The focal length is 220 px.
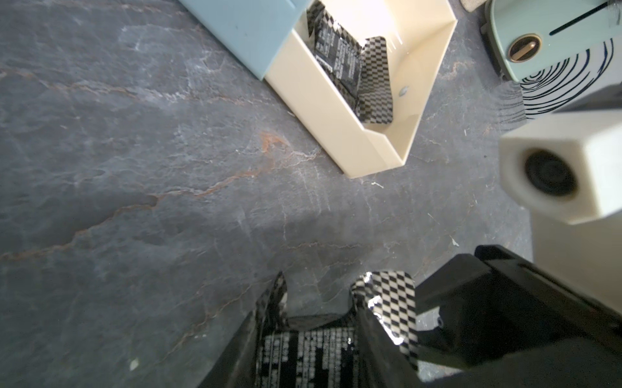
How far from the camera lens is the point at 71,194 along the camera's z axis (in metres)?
0.09

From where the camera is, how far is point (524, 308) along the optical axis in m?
0.10

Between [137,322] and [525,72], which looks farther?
[525,72]

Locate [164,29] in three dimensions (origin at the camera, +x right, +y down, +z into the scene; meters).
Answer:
(-0.074, -0.080, 0.111)

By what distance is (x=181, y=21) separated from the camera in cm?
11.6

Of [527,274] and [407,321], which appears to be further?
[527,274]

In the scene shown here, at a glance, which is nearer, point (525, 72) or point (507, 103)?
point (525, 72)

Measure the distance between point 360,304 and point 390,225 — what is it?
109 millimetres

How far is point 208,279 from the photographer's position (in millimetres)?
108

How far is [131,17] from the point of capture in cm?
10.4

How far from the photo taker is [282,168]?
0.14 m

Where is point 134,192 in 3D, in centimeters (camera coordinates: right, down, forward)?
(-7.7, -0.2, 9.7)

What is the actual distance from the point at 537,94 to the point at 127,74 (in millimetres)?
777

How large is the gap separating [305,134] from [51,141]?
12.0 cm

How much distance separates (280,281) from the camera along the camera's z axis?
9.5cm

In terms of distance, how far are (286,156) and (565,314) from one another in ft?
0.49

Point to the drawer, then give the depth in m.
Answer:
(320,117), 0.127 m

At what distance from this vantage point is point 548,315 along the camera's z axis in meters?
0.10
